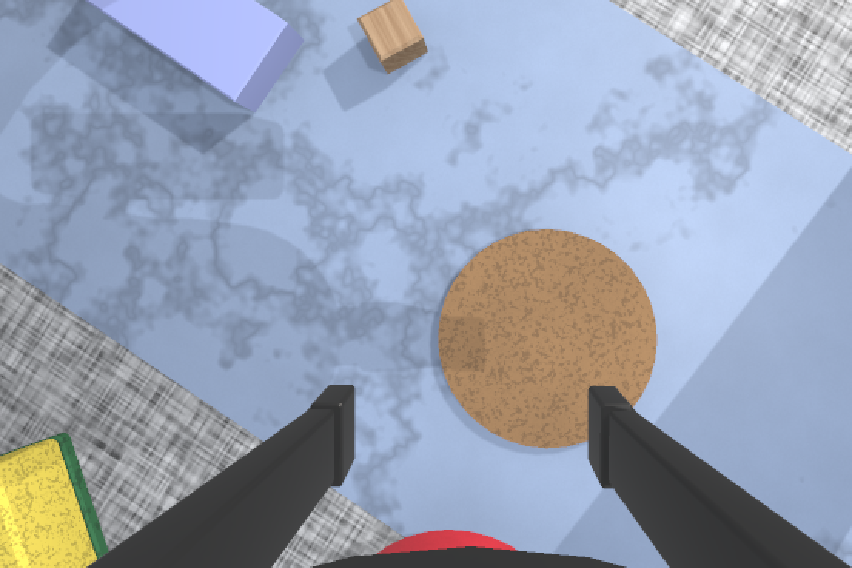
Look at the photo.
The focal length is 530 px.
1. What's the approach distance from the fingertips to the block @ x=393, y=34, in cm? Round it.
7 centimeters
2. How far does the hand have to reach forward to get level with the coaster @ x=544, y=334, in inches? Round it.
3 inches
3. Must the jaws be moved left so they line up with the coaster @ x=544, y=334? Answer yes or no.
no
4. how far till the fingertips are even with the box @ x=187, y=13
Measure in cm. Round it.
7 centimeters
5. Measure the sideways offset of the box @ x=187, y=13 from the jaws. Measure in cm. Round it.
left by 12 centimeters
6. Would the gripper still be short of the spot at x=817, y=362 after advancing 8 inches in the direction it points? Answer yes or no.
no
